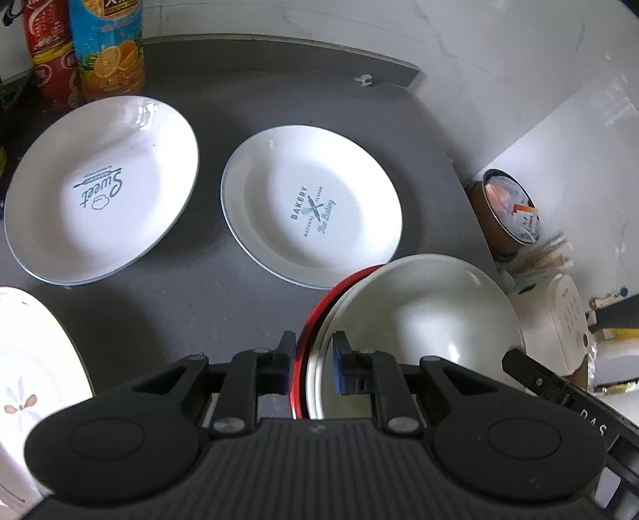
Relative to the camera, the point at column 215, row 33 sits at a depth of 28.9 cm.
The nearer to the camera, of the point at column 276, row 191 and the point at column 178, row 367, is the point at column 178, row 367.
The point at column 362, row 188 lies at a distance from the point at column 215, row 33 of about 29.2 cm.
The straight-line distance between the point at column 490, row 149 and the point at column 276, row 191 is 83.9 cm.
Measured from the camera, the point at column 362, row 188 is 31.1 cm away.
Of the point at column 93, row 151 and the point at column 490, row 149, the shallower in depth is the point at column 93, row 151.
